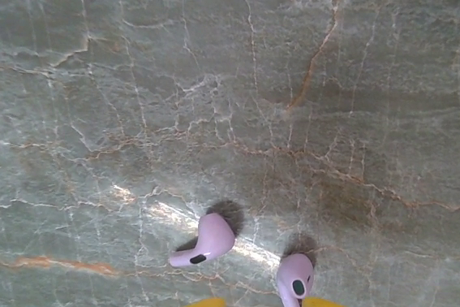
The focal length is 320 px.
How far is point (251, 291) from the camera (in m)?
0.134
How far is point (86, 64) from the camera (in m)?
0.116
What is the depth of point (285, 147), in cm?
11.3
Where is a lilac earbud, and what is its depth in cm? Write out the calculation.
Position in the image: (215, 241)
Endpoints: (191, 264), (225, 221)
Apparent size = sqrt((225 - 191)^2 + (264 - 221)^2) = 55 px
Real size: about 2.1 cm
Depth = focal length * real size / apparent size = 320 * 2.1 / 55 = 12.2 cm
